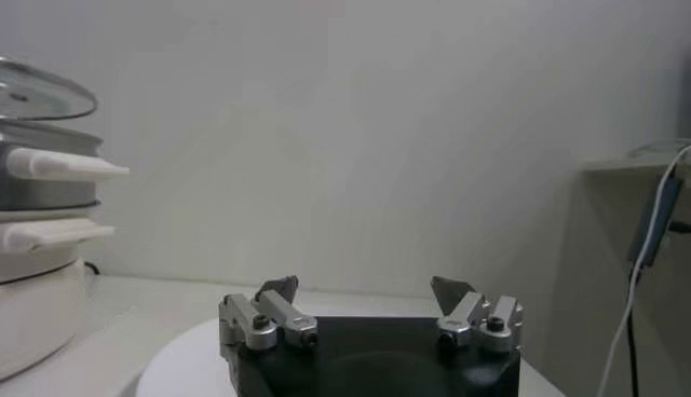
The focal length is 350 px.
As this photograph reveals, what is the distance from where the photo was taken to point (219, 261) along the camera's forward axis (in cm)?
64.1

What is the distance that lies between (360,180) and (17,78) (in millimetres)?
609

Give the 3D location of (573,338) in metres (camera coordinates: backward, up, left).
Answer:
(-0.702, -0.277, -0.450)

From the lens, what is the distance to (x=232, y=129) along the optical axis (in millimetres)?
630

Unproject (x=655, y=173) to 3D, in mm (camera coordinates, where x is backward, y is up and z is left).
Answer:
(-554, 43, -485)

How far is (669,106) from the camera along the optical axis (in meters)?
0.69

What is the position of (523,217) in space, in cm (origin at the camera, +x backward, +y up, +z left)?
(-67.7, -3.3, -33.4)

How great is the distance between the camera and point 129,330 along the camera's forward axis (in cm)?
40.6

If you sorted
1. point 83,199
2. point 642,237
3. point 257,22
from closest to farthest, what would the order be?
point 83,199 → point 642,237 → point 257,22

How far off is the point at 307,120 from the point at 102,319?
16.67 inches

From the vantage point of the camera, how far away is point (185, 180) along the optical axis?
0.63 meters

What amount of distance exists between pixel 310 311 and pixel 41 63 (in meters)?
0.63

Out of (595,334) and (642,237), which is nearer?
(642,237)

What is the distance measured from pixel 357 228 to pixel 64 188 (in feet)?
1.44

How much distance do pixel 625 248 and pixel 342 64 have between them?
2.159 ft

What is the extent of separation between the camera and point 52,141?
29.8cm

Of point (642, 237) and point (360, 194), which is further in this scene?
point (360, 194)

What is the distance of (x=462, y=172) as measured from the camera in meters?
0.66

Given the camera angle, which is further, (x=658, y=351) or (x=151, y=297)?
(x=658, y=351)

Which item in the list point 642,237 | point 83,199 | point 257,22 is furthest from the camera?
point 257,22

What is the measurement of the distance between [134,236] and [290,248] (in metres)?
0.28

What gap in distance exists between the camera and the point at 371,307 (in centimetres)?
56.4

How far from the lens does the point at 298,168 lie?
641 mm
